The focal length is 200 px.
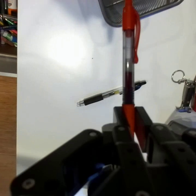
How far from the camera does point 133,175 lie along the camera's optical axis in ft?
0.26

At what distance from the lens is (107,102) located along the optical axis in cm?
41.5

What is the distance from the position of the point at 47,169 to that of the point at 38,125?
35.5 centimetres

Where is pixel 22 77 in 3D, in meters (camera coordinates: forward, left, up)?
(0.374, 0.142, 0.038)

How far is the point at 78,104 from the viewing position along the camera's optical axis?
410mm

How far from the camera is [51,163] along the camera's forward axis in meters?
0.09

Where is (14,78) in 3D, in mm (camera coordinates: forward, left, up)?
(1153, 487, 112)

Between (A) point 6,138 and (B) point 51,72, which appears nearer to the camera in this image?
(B) point 51,72

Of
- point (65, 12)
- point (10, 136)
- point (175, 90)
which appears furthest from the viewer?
point (10, 136)

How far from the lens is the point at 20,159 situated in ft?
1.55

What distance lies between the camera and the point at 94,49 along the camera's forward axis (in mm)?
361

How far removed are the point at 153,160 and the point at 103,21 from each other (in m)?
0.28

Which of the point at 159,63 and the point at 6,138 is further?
the point at 6,138

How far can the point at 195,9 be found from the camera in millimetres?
349

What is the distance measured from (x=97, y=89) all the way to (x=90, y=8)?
14.7cm

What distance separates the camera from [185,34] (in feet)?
1.20

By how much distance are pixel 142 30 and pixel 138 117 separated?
0.25 m
